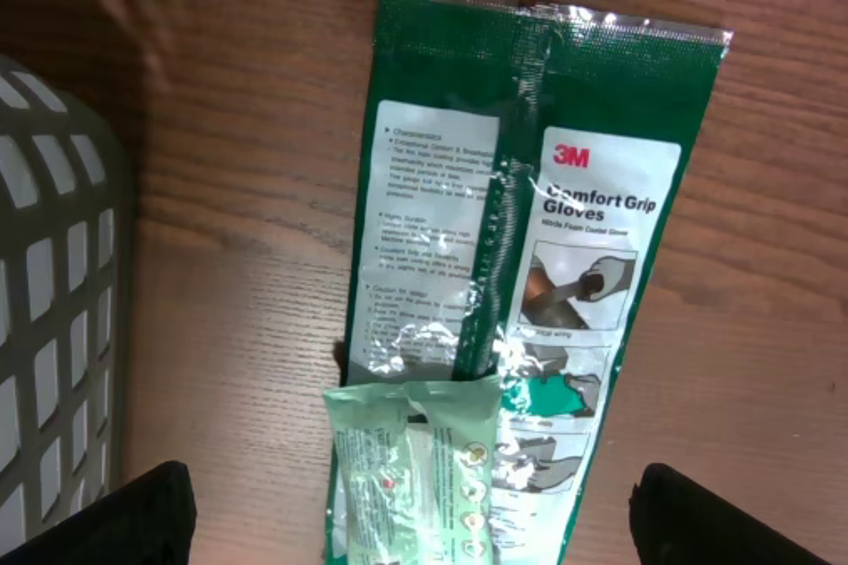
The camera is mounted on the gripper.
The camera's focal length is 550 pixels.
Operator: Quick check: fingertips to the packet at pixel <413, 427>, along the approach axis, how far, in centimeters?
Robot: Approx. 12.8 cm.
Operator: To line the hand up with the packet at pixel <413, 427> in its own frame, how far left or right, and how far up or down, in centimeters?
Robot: 0.3 cm right and 9.0 cm down.
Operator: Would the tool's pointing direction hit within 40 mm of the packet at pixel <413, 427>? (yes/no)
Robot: No
